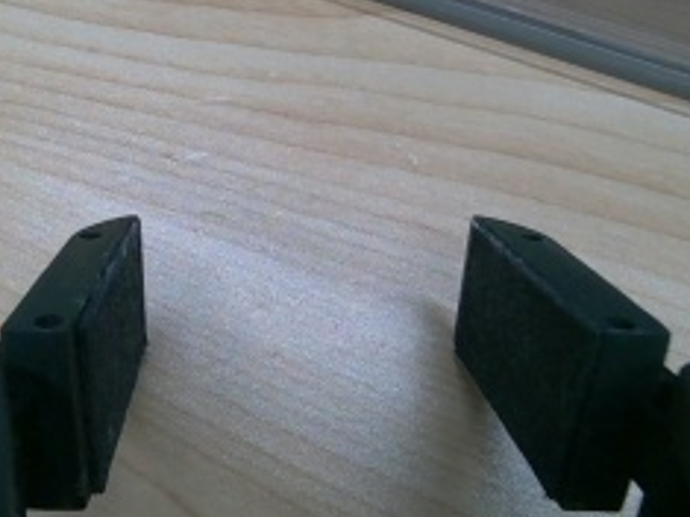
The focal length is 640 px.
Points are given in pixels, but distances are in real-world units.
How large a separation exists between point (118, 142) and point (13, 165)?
21mm

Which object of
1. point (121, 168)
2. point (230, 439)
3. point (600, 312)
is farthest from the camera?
point (121, 168)

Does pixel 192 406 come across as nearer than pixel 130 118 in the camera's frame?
Yes

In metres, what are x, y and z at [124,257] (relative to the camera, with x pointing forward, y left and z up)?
(0.083, 0.030, 0.000)

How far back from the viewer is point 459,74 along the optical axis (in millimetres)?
141

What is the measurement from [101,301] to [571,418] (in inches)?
2.10

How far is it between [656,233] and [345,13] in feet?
0.26

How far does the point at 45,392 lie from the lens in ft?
0.20

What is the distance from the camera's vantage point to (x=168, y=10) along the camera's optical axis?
14.1cm

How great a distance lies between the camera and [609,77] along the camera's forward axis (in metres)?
0.14

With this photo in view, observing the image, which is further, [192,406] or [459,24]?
[459,24]

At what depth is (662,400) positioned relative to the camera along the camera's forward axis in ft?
0.24

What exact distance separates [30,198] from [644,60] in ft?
0.43

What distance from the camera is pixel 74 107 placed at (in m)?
0.12

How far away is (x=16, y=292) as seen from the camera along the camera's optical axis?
0.10m

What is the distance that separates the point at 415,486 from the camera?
0.329 feet

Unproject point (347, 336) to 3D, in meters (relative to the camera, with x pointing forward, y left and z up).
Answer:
(0.110, 0.000, -0.013)

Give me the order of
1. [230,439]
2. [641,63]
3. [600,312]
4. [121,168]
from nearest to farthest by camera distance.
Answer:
1. [600,312]
2. [230,439]
3. [121,168]
4. [641,63]

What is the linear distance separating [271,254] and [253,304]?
0.034 feet

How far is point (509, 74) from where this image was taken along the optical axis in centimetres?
14.2

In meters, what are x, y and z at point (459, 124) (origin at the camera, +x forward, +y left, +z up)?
(0.134, -0.023, 0.027)

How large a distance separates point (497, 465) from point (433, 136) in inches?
2.50

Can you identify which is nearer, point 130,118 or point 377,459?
point 377,459
